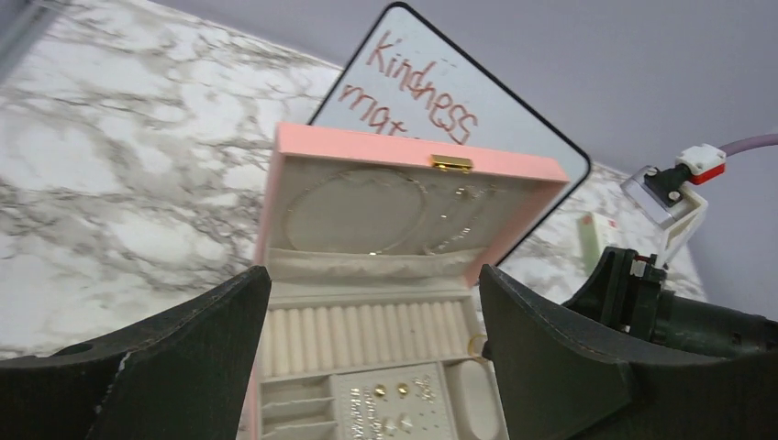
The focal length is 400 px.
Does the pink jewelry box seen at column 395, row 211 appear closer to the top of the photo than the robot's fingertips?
Yes.
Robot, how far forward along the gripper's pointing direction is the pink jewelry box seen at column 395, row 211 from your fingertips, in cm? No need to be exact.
The pink jewelry box seen at column 395, row 211: 14 cm.
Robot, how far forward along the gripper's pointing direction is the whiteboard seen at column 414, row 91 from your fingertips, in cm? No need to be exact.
The whiteboard seen at column 414, row 91: 34 cm.
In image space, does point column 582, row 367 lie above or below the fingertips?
In the image, point column 582, row 367 is below the fingertips.
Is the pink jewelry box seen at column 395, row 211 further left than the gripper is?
no
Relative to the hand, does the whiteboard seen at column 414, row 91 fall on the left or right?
Right, judging by the image.
